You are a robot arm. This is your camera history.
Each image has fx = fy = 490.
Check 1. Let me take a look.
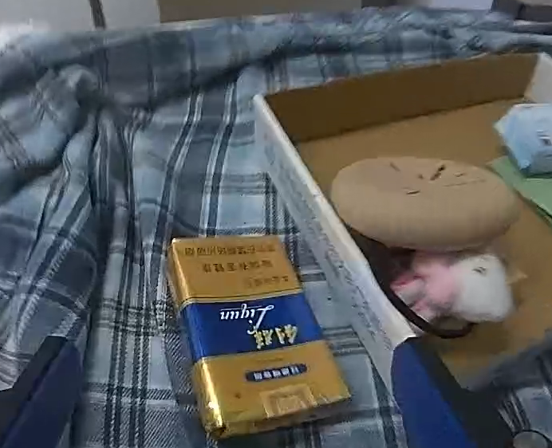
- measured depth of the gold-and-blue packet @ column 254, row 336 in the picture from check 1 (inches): 7.4
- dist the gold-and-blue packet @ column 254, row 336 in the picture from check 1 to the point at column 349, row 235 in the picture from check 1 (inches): 2.2
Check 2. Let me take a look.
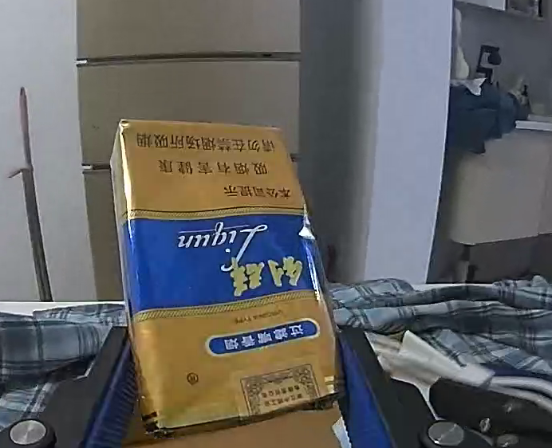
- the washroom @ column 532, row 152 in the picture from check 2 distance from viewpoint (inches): 59.3
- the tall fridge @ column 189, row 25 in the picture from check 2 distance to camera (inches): 41.1
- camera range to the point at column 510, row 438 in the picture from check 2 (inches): 4.6
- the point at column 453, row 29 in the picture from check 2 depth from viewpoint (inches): 52.6
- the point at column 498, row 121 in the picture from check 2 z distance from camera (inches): 54.3
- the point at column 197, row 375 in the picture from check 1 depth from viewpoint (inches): 6.8
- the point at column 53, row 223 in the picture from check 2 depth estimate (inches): 60.2
